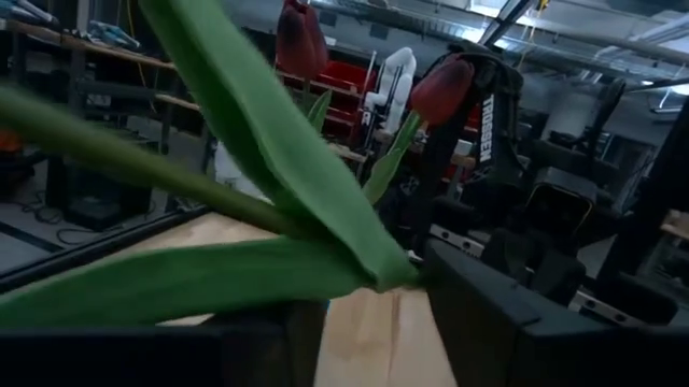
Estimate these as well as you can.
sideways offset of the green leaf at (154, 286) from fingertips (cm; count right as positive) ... -5.0
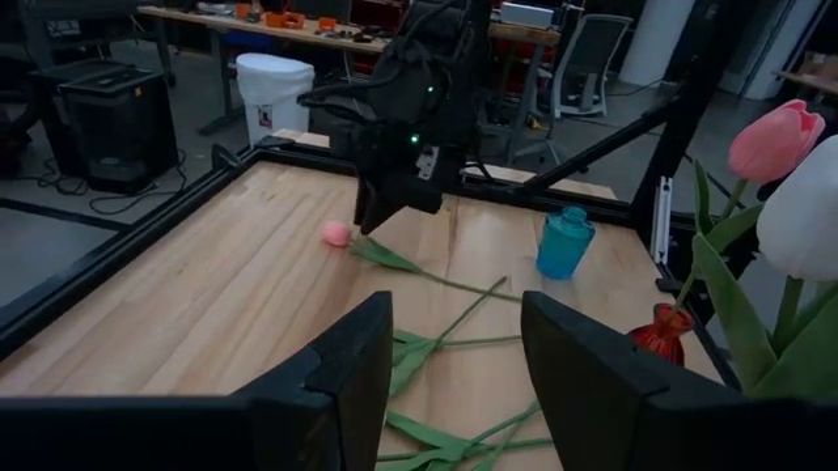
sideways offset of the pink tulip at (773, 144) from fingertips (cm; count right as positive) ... 19.5
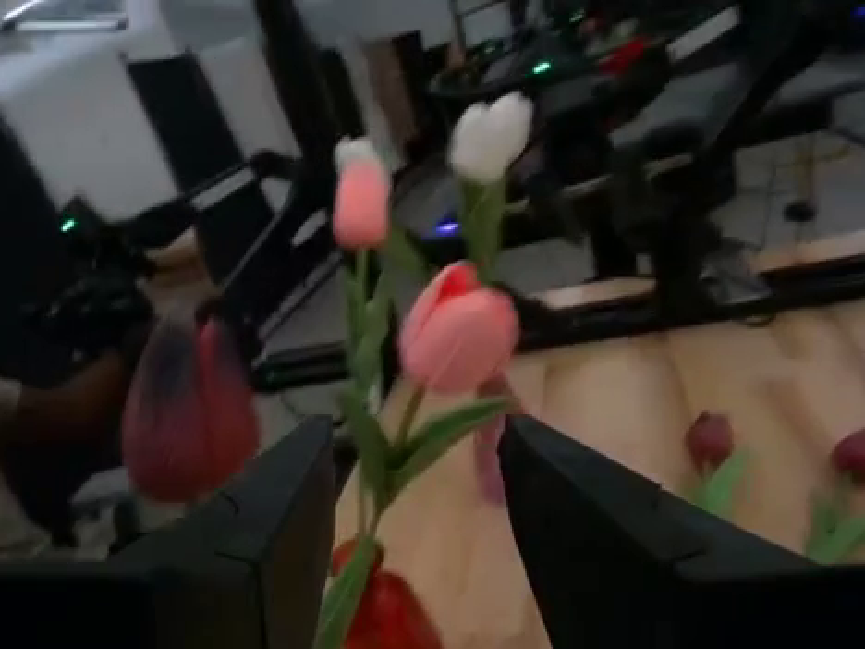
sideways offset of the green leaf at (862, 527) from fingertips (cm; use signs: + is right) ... 30.1
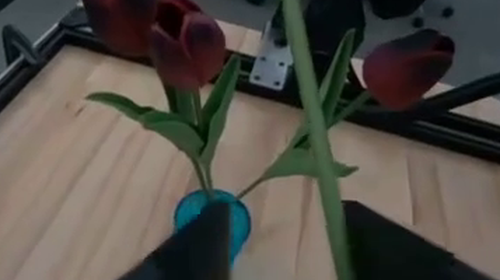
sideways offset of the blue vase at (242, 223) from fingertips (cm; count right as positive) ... -1.6
